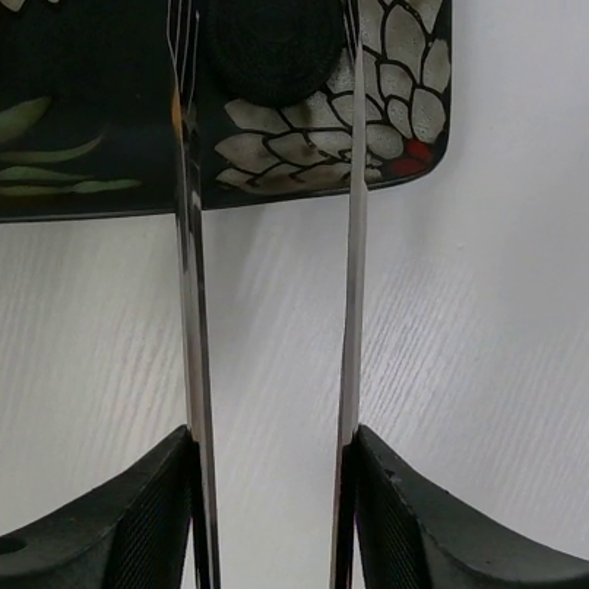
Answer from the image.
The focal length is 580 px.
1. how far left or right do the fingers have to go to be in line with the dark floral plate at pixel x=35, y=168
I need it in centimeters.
8 centimeters to the left
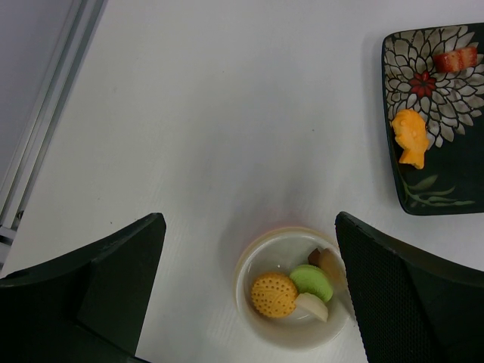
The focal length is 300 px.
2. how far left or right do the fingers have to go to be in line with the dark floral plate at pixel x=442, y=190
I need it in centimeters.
21 centimeters to the right
